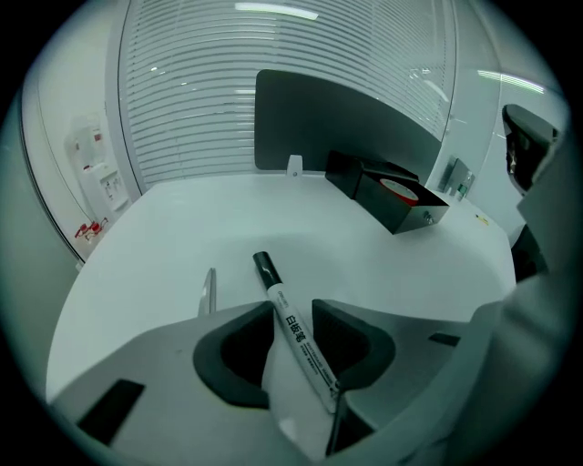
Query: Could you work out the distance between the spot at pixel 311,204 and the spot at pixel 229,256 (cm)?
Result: 16.8 cm
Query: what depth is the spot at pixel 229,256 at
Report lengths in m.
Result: 0.145 m
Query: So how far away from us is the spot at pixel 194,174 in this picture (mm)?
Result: 313 mm
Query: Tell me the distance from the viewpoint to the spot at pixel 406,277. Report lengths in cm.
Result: 13.5 cm
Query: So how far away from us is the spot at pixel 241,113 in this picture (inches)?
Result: 10.0 in
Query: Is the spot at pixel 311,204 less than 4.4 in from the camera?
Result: No
